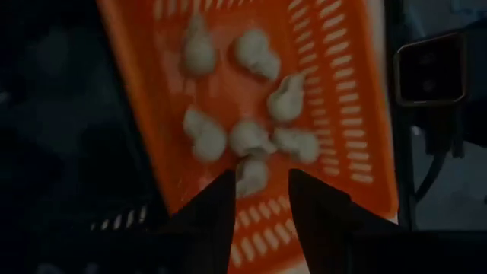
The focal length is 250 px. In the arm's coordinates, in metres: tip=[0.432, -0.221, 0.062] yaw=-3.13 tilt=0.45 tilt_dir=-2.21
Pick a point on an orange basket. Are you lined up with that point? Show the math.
Orange basket: at (316, 29)
Going straight down, the gripper lands at: (243, 171)
Error right in the image ≈ 0.045 m
Error up in the image ≈ 0.088 m
Image right, in the arm's axes = (cos(yaw), sin(yaw)) = (cos(-3.13), sin(-3.13)) = (-1.000, -0.012)
Image up, in the arm's axes = (-sin(yaw), cos(yaw)) = (0.012, -1.000)
Move = error right · image right + error up · image up = 0.045 · (-1.000, -0.012) + 0.088 · (0.012, -1.000) = (-0.044, -0.089) m
New position = tip + move = (0.432, -0.221) + (-0.044, -0.089) = (0.388, -0.310) m
Distance to move = √((-0.044)² + (-0.089)²) = 0.099 m
Lined up (within 0.02 m)? 0.099 ≥ 0.02, so no
